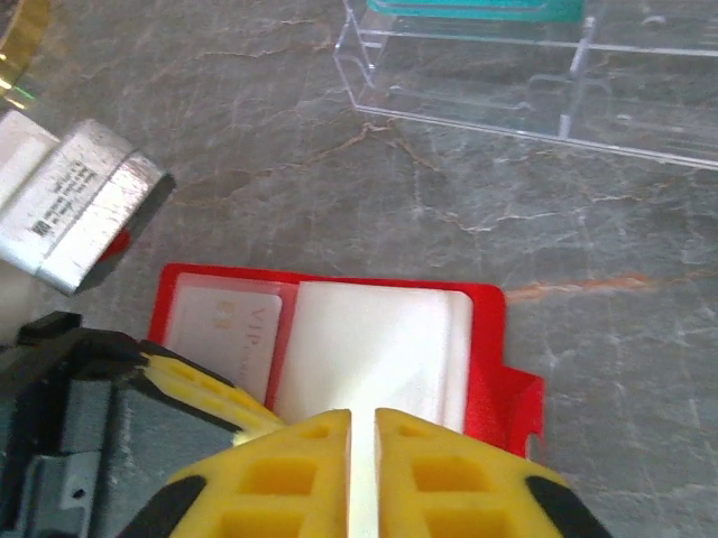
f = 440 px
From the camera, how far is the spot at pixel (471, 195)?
0.181 meters

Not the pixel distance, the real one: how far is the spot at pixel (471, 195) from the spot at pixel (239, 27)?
0.195 meters

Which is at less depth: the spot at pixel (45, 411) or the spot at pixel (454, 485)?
the spot at pixel (454, 485)

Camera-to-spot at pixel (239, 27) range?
0.273 meters

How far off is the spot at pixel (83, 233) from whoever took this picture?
0.107 meters

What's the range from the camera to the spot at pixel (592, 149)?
0.168 meters

